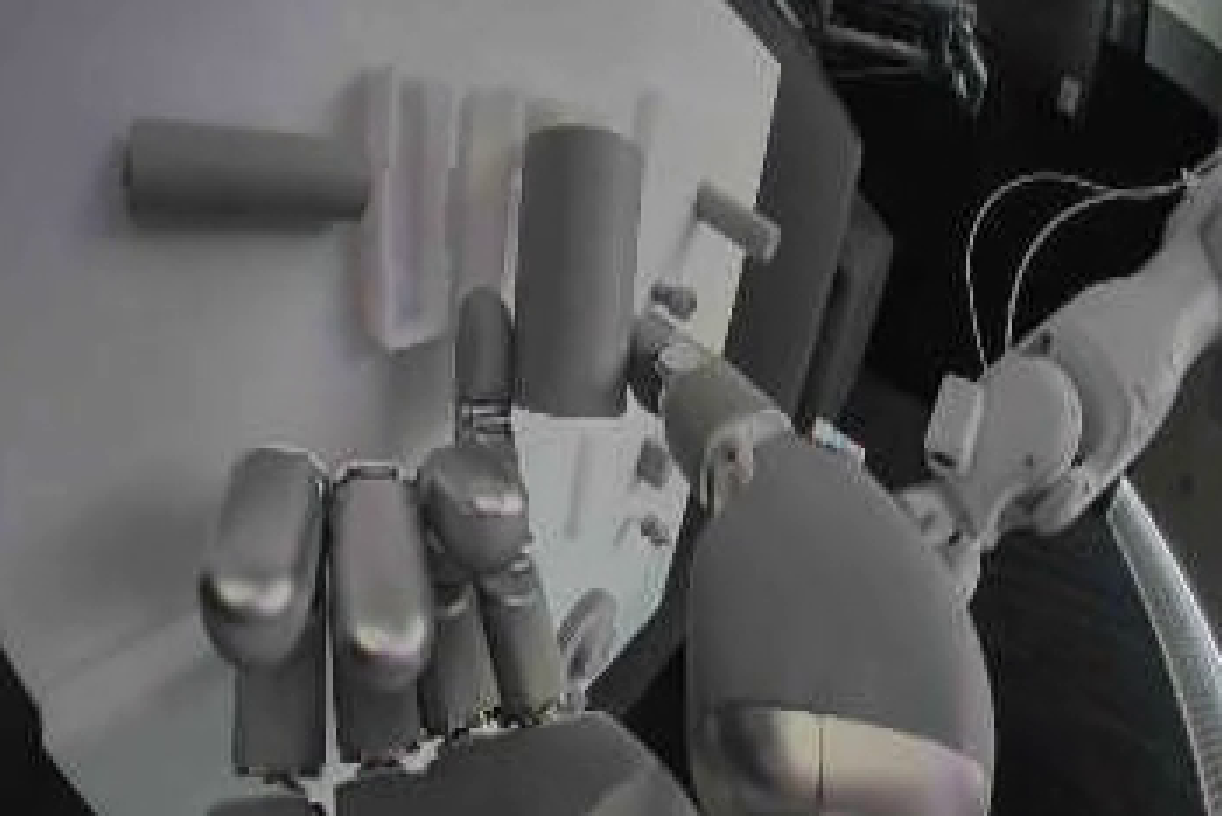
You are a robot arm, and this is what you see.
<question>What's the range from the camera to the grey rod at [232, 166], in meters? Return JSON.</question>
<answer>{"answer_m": 0.070}</answer>
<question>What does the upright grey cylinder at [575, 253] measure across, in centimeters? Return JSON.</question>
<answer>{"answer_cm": 3.2}</answer>
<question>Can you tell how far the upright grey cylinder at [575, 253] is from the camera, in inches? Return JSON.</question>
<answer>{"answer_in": 4.5}</answer>
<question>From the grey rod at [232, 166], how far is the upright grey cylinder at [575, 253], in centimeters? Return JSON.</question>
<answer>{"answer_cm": 8.0}</answer>
